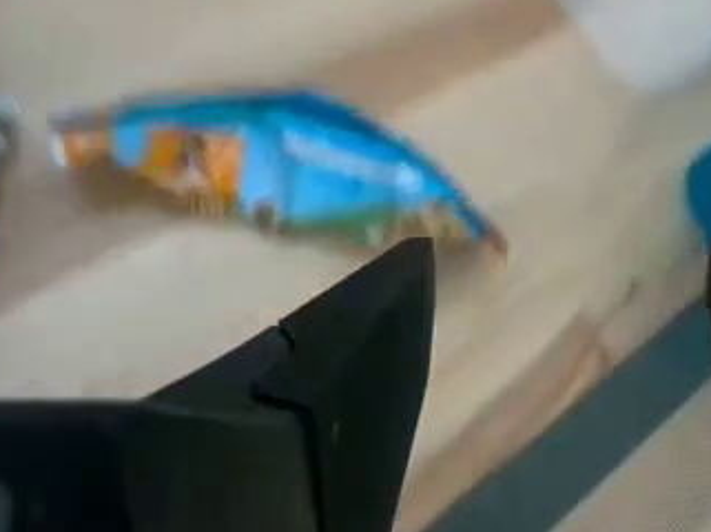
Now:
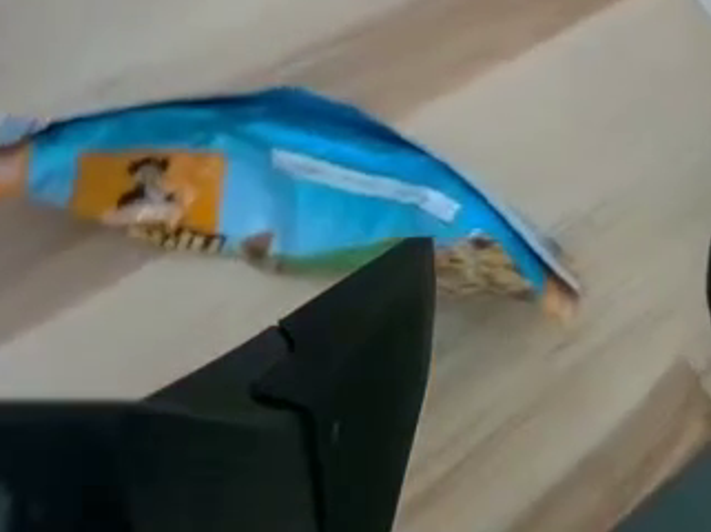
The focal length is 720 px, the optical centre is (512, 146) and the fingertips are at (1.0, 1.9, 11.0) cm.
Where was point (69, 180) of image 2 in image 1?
[143, 151]
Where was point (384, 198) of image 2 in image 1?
[366, 174]
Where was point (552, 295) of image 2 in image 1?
[488, 253]
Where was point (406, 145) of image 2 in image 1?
[382, 139]
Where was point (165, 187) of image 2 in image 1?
[201, 161]
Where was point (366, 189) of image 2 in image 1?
[353, 169]
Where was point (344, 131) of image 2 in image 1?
[337, 127]
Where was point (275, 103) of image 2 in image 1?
[287, 104]
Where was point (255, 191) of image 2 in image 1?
[266, 167]
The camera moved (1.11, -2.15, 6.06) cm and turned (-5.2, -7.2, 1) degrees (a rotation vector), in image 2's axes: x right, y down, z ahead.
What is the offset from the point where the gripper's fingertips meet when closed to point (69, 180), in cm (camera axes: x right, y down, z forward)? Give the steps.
Match in image 1: (143, 151)
Lens distortion: small
With the camera's turn undone = (143, 151) rotated by (5.2, 7.2, -1) degrees = (250, 92)
Disparity in x = 250 - 69 = 181 px
Pixels from centre = 250 - 512 = -262 px
Depth = (focal length · move right - pixels from centre · move ahead) / disparity = (720 · 1.11 - (-262) · 6.06) / 181 = (799.2 - (-1587.72)) / 181 = 2386.92 / 181 = 13.2 cm
Right of the camera = (x - centre x) · depth / focal length = (69 - 512) · 13.2 / 720 = -8.1 cm
Down from the camera = (y - centre y) · depth / focal length = (180 - 146) · 13.2 / 720 = 0.6 cm
From the fingertips = (right, down, depth) - fingertips = (-8.1, 0.6, 13.2) - (1.0, 1.9, 11.0) = (-9.1, -1.3, 2.2) cm
Would the fingertips close on that exact spot? no
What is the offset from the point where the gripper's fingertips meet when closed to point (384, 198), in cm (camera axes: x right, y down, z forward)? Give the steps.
Match in image 1: (366, 174)
Lens distortion: small
With the camera's turn undone = (366, 174) rotated by (5.2, 7.2, -1) degrees = (458, 110)
Disparity in y = 110 - 198 = -88 px
Pixels from centre = 110 - 146 = -36 px
Depth = (focal length · move down - pixels from centre · move ahead) / disparity = (720 · (-2.15) - (-36) · 6.06) / (-88) = (-1548 - (-218.16)) / (-88) = -1329.84 / (-88) = 15.1 cm
Right of the camera = (x - centre x) · depth / focal length = (384 - 512) · 15.1 / 720 = -2.7 cm
Down from the camera = (y - centre y) · depth / focal length = (198 - 146) · 15.1 / 720 = 1.1 cm
From the fingertips = (right, down, depth) - fingertips = (-2.7, 1.1, 15.1) - (1.0, 1.9, 11.0) = (-3.7, -0.8, 4.1) cm
Would the fingertips close on that exact spot? no
